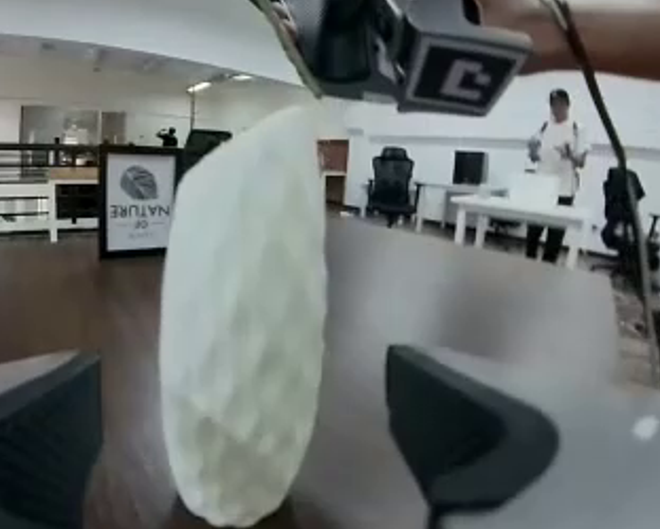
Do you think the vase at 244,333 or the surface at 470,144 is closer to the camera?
The vase at 244,333.
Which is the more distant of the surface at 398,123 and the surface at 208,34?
The surface at 398,123.
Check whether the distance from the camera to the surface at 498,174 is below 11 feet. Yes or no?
No.
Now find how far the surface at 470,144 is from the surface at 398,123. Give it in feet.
3.9 feet.
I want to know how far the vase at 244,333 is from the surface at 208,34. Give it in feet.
13.5 feet.
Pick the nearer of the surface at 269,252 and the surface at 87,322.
The surface at 269,252.
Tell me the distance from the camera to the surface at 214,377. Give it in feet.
0.4 feet.
